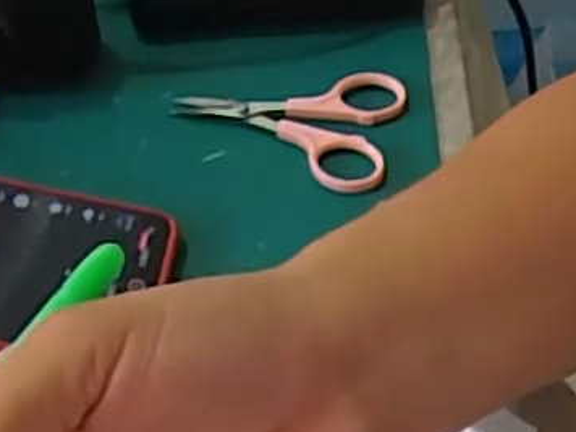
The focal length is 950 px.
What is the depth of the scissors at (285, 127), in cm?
45.2
